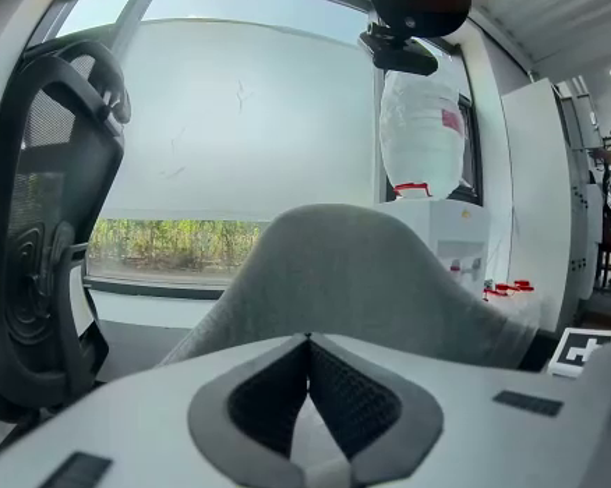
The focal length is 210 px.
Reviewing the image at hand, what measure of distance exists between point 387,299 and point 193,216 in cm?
96.1

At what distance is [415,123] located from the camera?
50.5 centimetres

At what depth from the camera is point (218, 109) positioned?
3.005 ft

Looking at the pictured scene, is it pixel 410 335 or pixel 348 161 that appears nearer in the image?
pixel 410 335

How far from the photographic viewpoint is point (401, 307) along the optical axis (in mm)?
320

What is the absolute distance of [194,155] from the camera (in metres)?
0.921

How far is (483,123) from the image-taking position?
1.202 meters

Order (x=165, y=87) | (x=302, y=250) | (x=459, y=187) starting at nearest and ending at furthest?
1. (x=302, y=250)
2. (x=165, y=87)
3. (x=459, y=187)

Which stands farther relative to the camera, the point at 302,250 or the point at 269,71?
the point at 269,71

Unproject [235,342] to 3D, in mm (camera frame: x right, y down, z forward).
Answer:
(-79, 112, 221)

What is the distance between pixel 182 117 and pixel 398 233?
44.98 inches

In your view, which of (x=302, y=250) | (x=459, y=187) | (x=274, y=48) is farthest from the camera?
(x=459, y=187)

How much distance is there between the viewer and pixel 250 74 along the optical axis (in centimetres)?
92.4

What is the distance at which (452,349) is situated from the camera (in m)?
0.288

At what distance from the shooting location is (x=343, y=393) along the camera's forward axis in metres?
0.079

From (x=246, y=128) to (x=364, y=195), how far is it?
0.757 m

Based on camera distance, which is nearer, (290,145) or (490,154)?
(290,145)

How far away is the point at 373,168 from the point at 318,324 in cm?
111.8

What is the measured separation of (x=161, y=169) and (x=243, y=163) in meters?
0.422

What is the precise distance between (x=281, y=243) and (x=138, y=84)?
1324 millimetres

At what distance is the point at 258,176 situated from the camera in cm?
101.5

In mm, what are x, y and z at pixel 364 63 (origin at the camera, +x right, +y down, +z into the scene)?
(394, -1177, 1073)

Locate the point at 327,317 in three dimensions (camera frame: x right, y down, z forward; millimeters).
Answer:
(32, 109, 304)
